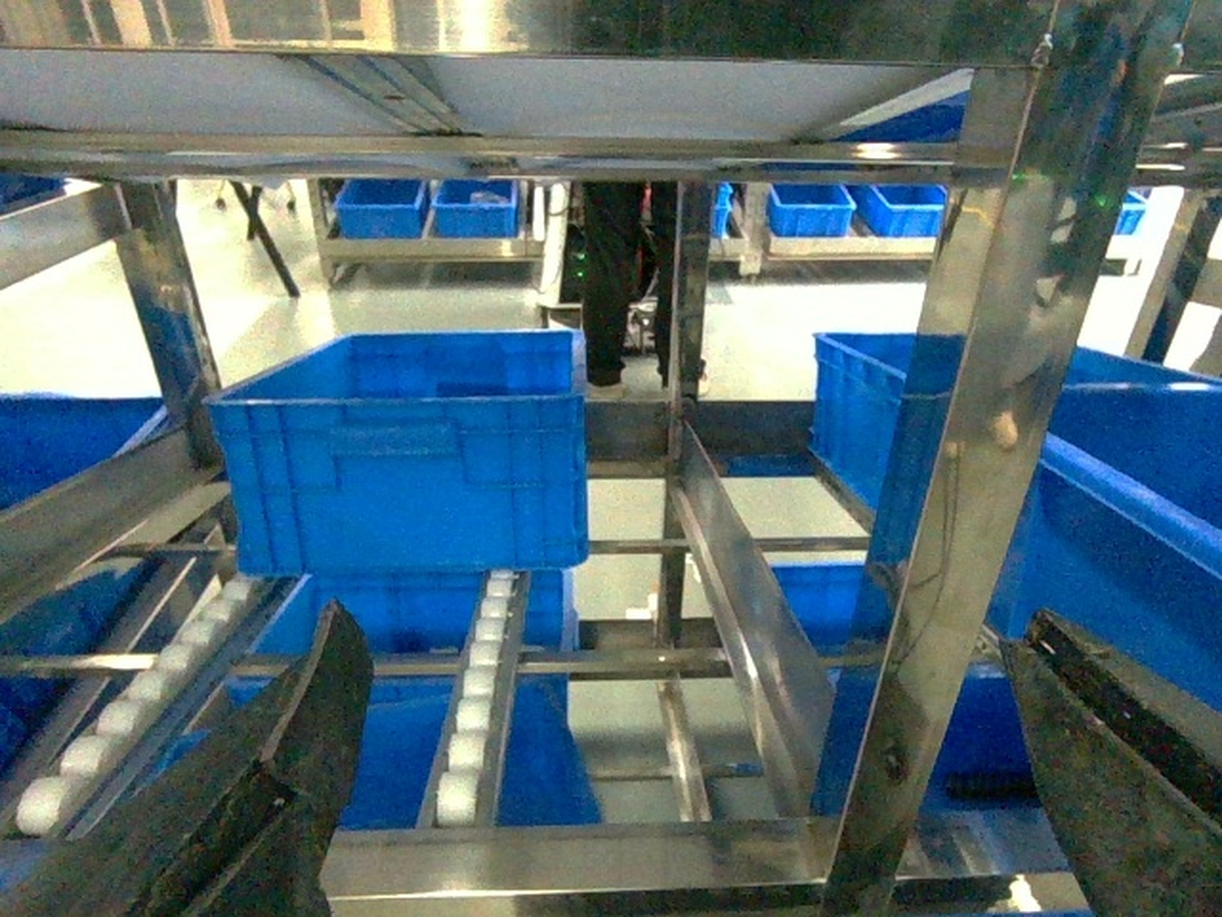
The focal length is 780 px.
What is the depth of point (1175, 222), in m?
1.017
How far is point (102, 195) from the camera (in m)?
0.854
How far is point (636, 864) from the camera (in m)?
0.411
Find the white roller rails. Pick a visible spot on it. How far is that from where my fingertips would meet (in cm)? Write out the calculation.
Where the fingertips would meet: pixel (697, 647), depth ≈ 10.0 cm
White roller rails: pixel (476, 686), depth ≈ 55.5 cm
Ahead = object depth - fingertip depth = 55.5 - 10.0 = 45.5 cm
Right of the fingertips ≈ -11.9 cm
Down from the fingertips ≈ 13.1 cm
Distance = sqrt(ahead^2 + right^2 + down^2) = sqrt(45.5^2 + (-11.9)^2 + 13.1^2) = 48.8 cm
